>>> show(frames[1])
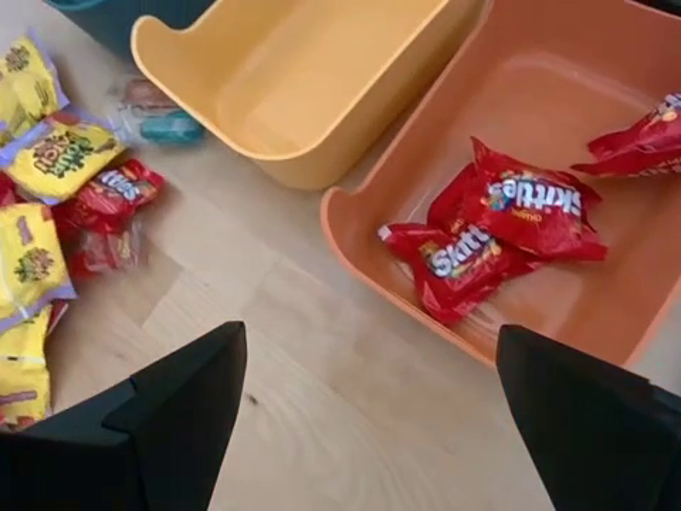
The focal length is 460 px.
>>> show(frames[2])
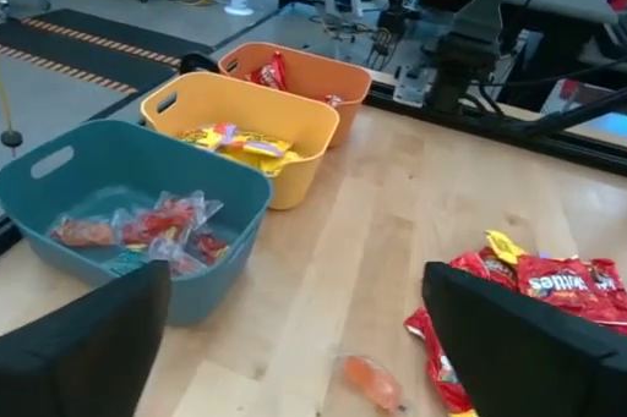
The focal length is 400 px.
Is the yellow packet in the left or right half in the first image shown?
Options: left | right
left

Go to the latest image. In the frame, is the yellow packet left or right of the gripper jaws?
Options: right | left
right

